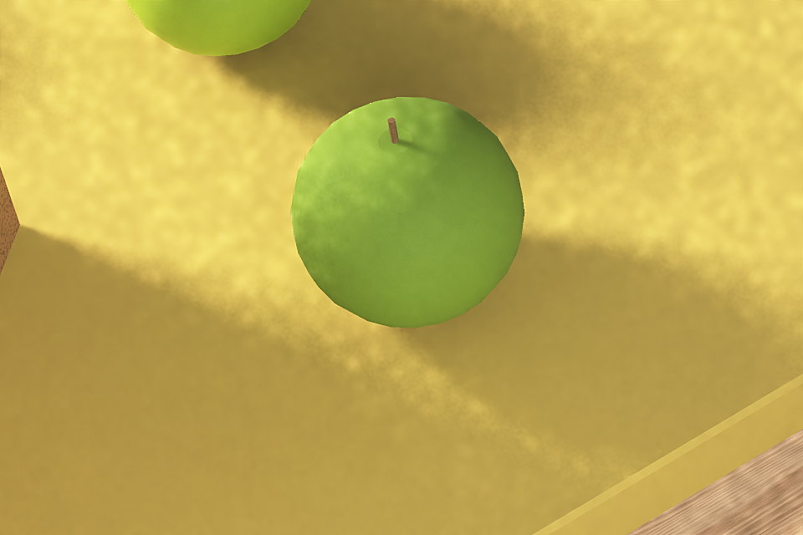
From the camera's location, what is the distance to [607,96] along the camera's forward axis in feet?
3.408

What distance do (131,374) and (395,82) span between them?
0.159m

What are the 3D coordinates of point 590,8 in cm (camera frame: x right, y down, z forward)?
(7.2, -9.8, 106.8)

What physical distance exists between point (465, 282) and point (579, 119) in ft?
0.389

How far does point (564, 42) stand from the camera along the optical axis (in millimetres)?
1059

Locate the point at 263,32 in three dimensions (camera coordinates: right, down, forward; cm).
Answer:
(-5.1, -8.7, 104.3)

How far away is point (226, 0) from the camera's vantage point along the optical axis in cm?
102.6

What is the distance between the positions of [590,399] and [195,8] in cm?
21.1

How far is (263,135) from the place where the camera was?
3.432 ft

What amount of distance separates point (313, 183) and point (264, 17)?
0.375ft

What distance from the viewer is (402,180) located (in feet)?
3.047

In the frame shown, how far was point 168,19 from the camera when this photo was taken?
40.80 inches

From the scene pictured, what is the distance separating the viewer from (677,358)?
95.9cm

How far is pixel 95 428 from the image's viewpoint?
969 mm

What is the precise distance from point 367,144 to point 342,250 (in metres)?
0.037

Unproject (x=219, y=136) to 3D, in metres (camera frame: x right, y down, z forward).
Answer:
(-0.068, -0.049, 1.048)

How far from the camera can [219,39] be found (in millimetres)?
1040

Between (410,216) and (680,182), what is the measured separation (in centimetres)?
12.8
